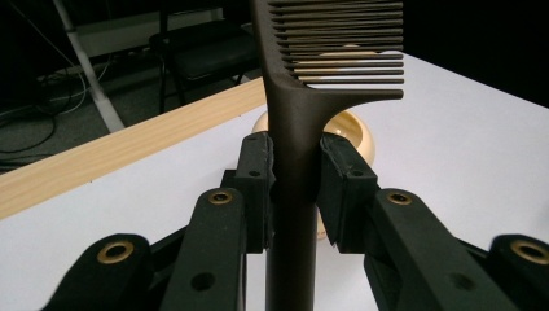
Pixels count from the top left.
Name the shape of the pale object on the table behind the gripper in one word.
Round
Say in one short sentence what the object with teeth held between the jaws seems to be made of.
It seems to be made of plastic.
Could you work out the distance between the spot at x=352, y=130 and the surface at x=67, y=165? Measure in inches.
13.6
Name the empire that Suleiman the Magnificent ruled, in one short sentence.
Suleiman the Magnificent ruled the Ottoman Empire.
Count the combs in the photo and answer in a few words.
Just one comb.
Kindly provide the distance between the surface at x=211, y=34 and the surface at x=409, y=70. Measure in inches.
34.0
